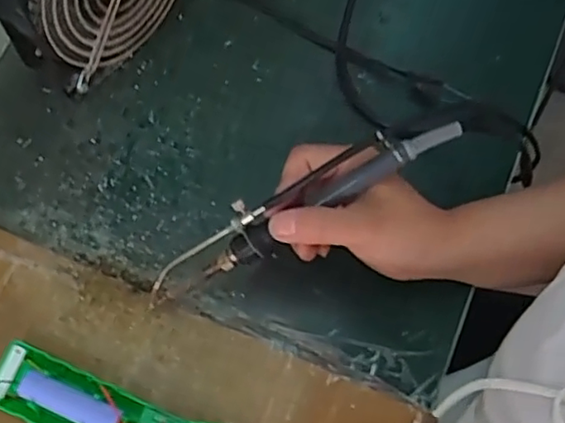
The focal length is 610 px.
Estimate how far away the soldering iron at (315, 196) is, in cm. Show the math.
Edges: (153, 283), (463, 131)
Physical size parallel to the image plane: about 20.2 cm
Apparent size = sqrt((463 - 153)^2 + (283 - 131)^2) = 345 px
Distance = focal length * physical size / apparent size = 610 * 20.2 / 345 = 35.7 cm
